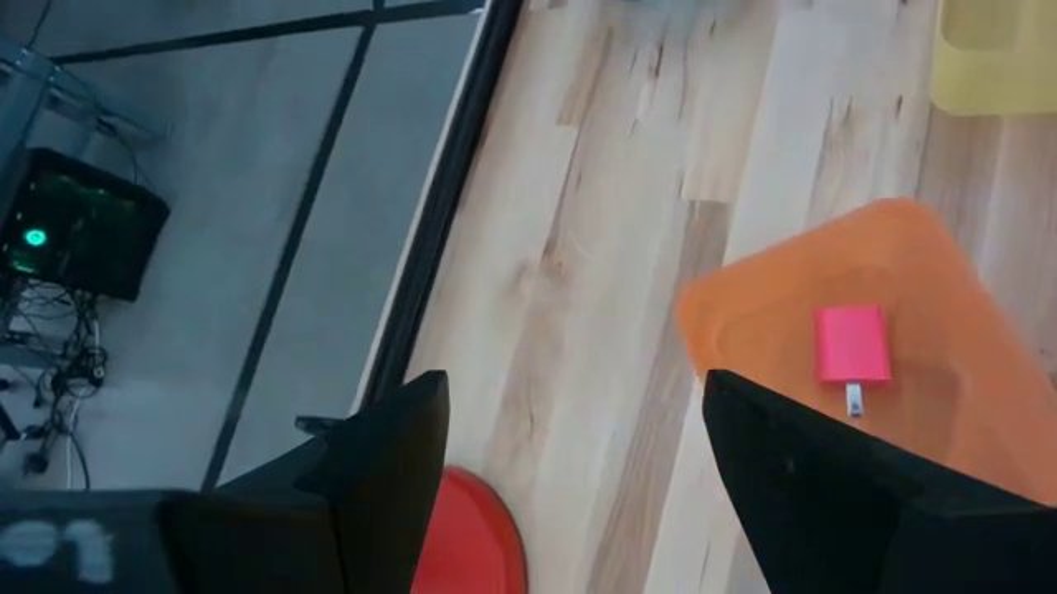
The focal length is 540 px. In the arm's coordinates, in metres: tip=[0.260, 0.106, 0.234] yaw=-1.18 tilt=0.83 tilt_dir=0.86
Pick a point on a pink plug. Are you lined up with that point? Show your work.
Pink plug: at (853, 363)
Spot straight below the gripper: (733, 471)
Error right in the picture ≈ 0.068 m
Error up in the picture ≈ 0.048 m
Picture right, in the arm's axes = (cos(yaw), sin(yaw)) = (cos(-1.18), sin(-1.18)) = (0.381, -0.925)
Picture up, in the arm's axes = (-sin(yaw), cos(yaw)) = (0.925, 0.381)
Move = error right · picture right + error up · picture up = 0.068 · (0.381, -0.925) + 0.048 · (0.925, 0.381) = (0.070, -0.045) m
Target = tip + move = (0.260, 0.106) + (0.070, -0.045) = (0.330, 0.061) m
Distance to move = √(0.070² + (-0.045)²) = 0.083 m
Lined up (within 0.02 m)? 0.083 ≥ 0.02, so no
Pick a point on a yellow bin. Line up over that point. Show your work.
Yellow bin: at (996, 33)
Spot straight below the gripper: (733, 471)
Error right in the picture ≈ 0.179 m
Error up in the picture ≈ 0.237 m
Picture right, in the arm's axes = (cos(yaw), sin(yaw)) = (cos(-1.18), sin(-1.18)) = (0.381, -0.925)
Picture up, in the arm's axes = (-sin(yaw), cos(yaw)) = (0.925, 0.381)
Move = error right · picture right + error up · picture up = 0.179 · (0.381, -0.925) + 0.237 · (0.925, 0.381) = (0.287, -0.075) m
Target = tip + move = (0.260, 0.106) + (0.287, -0.075) = (0.547, 0.031) m
Distance to move = √(0.287² + (-0.075)²) = 0.297 m
Lined up to begin with (within 0.02 m)? 0.297 ≥ 0.02, so no
